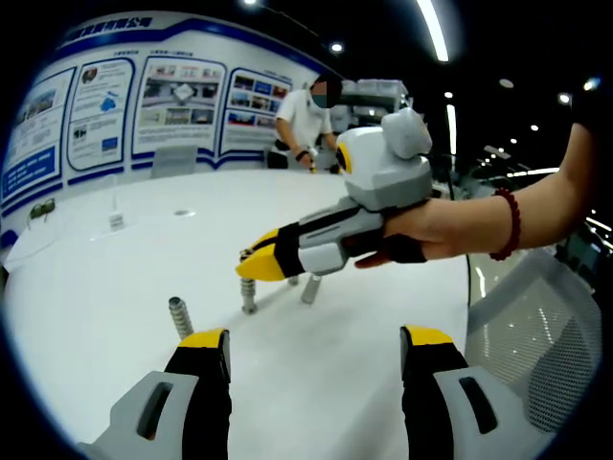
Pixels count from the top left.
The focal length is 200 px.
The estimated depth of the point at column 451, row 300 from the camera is 265 millimetres.
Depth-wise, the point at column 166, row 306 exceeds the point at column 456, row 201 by 34 millimetres.
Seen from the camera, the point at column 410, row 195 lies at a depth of 137 millimetres.
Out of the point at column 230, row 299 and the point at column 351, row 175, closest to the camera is the point at column 351, row 175.
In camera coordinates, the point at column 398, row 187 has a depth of 133 millimetres.
